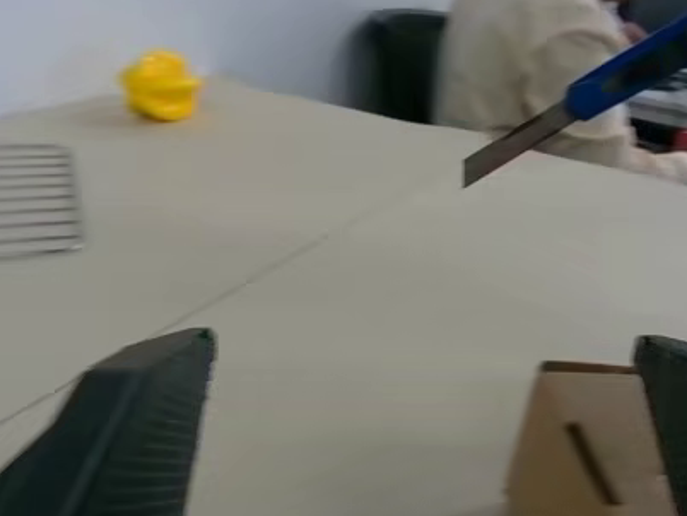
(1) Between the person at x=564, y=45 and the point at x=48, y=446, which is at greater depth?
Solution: person at x=564, y=45
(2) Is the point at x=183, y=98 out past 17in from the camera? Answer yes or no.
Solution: yes
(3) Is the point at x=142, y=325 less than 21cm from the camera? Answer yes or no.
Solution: no
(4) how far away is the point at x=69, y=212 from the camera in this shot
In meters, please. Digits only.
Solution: 0.453
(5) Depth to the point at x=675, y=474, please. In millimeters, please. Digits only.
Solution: 84
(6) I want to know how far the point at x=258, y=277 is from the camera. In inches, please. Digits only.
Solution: 15.5
